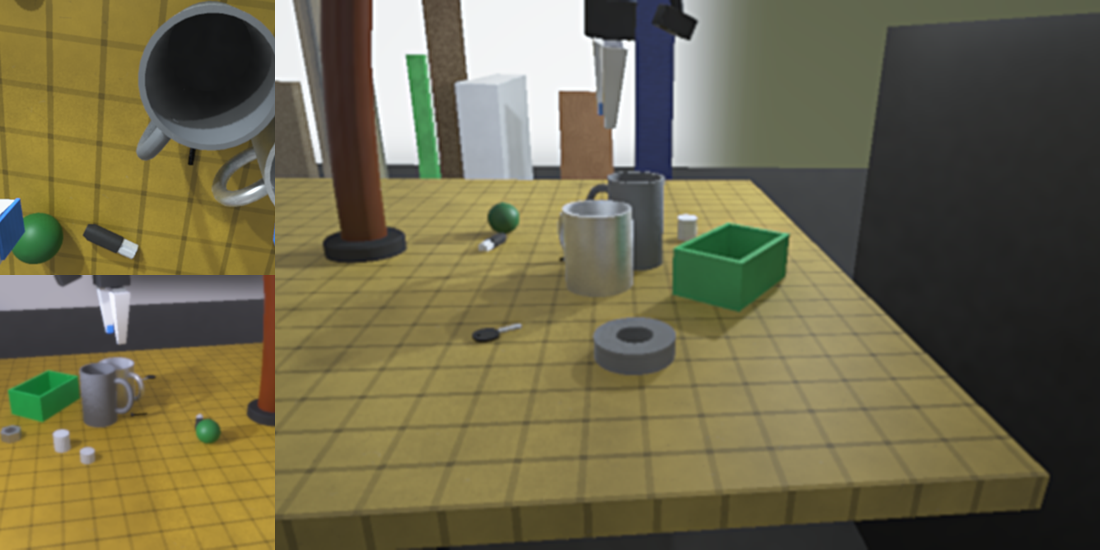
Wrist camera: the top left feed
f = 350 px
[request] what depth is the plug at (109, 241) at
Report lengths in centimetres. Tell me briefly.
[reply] The plug at (109, 241) sits 31.4 cm from the camera.
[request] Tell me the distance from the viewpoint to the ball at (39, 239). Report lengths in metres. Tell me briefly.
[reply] The ball at (39, 239) lies at roughly 0.294 m from the camera.
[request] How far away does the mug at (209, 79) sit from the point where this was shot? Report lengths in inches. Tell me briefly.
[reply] The mug at (209, 79) is at a depth of 9.9 in.
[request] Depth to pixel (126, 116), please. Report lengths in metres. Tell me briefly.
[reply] The distance from the camera to pixel (126, 116) is 0.279 m.
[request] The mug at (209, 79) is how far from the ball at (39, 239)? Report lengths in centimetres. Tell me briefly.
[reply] Measured in 3D, the distance from the ball at (39, 239) to the mug at (209, 79) is 18.6 cm.
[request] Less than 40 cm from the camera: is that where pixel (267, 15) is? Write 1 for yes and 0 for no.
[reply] 1
